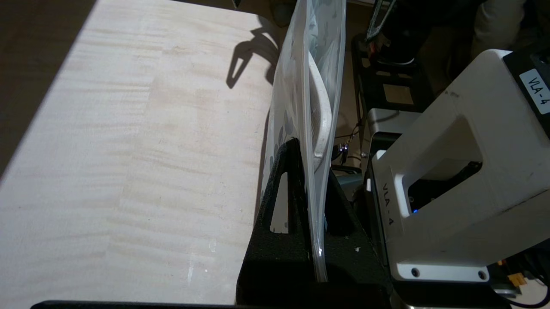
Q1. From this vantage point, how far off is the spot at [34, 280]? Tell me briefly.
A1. Roughly 16.9 cm.

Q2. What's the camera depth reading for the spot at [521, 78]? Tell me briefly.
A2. The depth is 21.5 cm.

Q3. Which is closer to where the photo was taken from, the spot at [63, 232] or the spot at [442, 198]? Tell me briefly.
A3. The spot at [63, 232] is closer.

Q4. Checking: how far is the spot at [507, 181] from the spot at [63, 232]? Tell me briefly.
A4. Just about 32.8 cm.

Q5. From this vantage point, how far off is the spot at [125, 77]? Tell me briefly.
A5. Around 25.9 cm.

